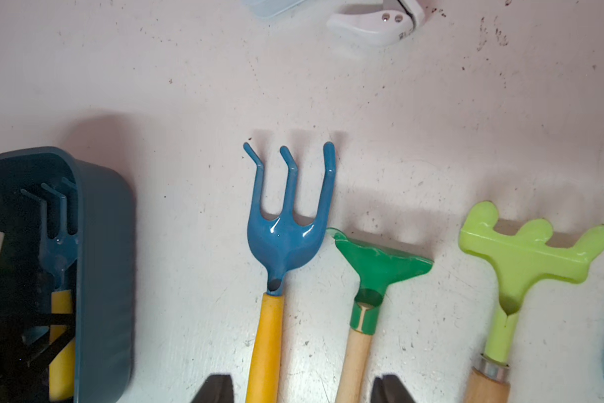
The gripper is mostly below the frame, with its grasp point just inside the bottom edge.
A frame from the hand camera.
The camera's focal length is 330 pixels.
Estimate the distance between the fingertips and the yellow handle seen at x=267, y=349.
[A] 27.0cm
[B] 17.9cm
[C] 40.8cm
B
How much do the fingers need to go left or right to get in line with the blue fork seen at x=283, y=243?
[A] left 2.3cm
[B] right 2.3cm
A
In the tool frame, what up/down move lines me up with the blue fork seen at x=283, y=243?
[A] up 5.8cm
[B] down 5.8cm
B
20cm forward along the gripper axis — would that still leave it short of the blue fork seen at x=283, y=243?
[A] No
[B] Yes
A
